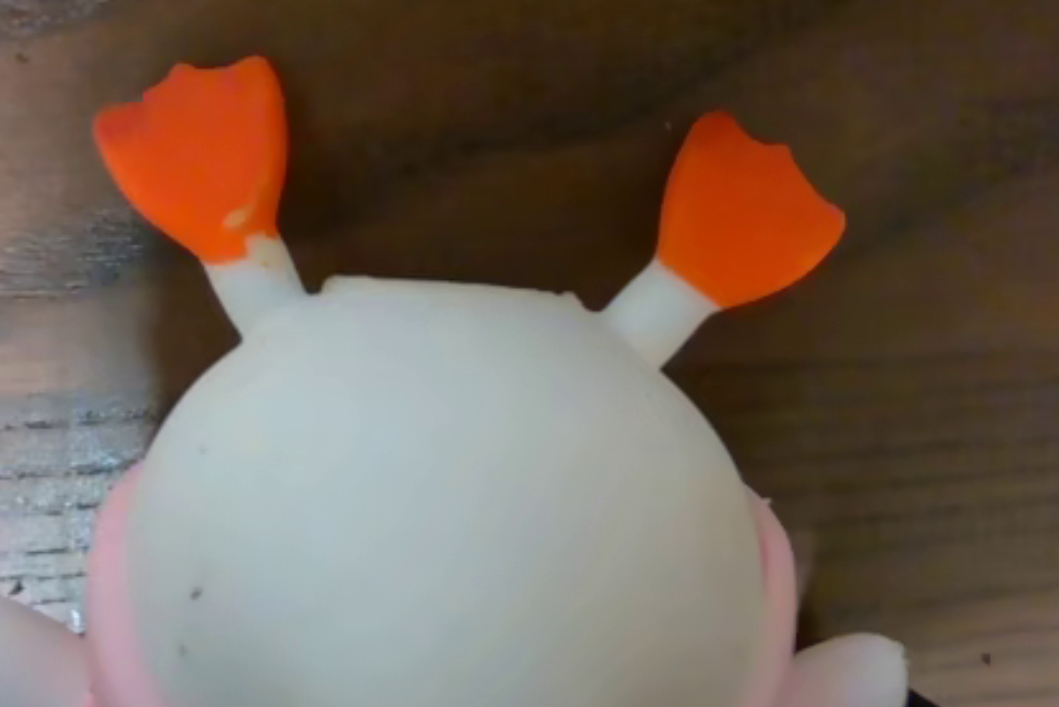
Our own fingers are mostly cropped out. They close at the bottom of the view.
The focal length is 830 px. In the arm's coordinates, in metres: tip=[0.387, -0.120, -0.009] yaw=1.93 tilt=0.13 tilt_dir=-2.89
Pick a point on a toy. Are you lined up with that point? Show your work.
Toy: at (447, 606)
Where the gripper would land: (460, 680)
Offset right in the image ~ -0.001 m
Offset up in the image ~ 0.031 m
Image right, in the arm's axes = (cos(yaw), sin(yaw)) = (cos(1.93), sin(1.93)) = (-0.352, 0.936)
Image up, in the arm's axes = (-sin(yaw), cos(yaw)) = (-0.936, -0.352)
Move = offset right * image right + offset up * image up = -0.001 * (-0.352, 0.936) + 0.031 * (-0.936, -0.352) = (-0.029, -0.012) m
Target = tip + move = (0.387, -0.120) + (-0.029, -0.012) = (0.358, -0.132) m
Distance to move = sqrt((-0.029)**2 + (-0.012)**2) = 0.031 m
Lined up (within 0.02 m)? 0.031 >= 0.02, so no
